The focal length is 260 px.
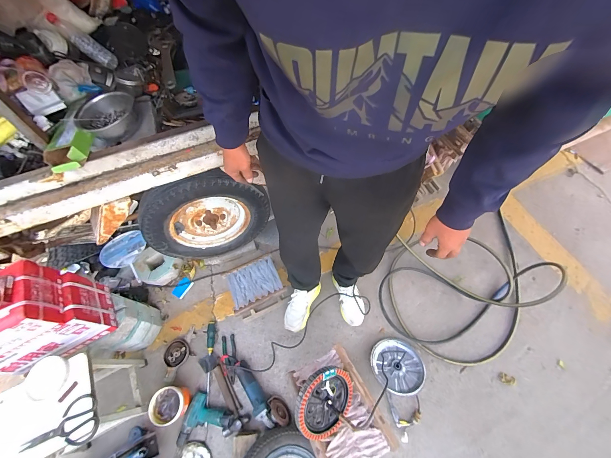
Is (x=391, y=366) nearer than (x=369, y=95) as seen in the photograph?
No

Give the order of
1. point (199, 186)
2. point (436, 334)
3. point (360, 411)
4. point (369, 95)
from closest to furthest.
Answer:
point (369, 95) < point (360, 411) < point (199, 186) < point (436, 334)

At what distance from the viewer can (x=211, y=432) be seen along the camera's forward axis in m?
1.02

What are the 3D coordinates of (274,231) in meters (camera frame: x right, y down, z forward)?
(-0.166, 0.016, 1.389)

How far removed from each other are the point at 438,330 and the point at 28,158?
1.61 m

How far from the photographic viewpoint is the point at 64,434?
0.74 metres

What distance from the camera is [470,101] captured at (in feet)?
0.66

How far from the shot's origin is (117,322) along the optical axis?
0.99 meters

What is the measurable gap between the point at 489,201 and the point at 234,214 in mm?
969

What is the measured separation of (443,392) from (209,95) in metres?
1.28

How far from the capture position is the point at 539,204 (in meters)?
1.37

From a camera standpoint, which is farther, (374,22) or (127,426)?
(127,426)

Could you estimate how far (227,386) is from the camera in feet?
3.51

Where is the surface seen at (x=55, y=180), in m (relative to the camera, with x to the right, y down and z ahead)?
(-0.739, -0.142, 0.776)

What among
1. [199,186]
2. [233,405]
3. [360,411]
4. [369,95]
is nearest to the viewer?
[369,95]

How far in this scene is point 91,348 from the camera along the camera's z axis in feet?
3.29

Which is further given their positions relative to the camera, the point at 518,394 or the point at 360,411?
the point at 518,394

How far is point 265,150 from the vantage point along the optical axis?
55.8 cm

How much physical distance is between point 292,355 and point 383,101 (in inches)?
44.54

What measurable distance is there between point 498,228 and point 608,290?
511 mm

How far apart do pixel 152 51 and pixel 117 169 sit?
571 mm

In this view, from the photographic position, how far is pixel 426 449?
3.187 feet

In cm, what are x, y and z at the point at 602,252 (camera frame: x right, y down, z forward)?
(138.6, 10.9, 122.4)
